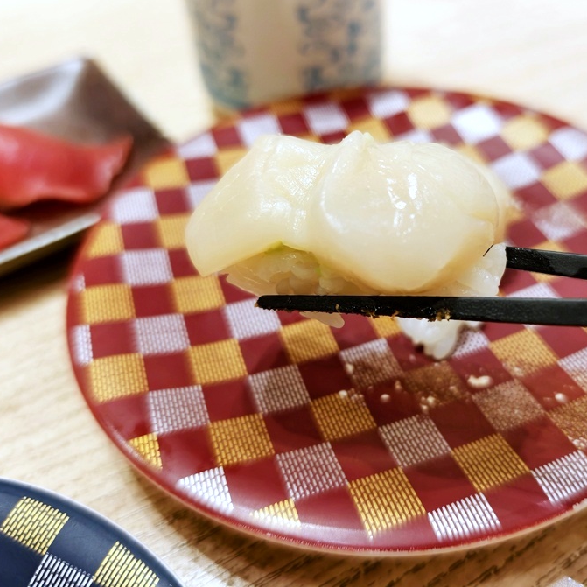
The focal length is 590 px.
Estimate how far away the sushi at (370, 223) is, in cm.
12.3
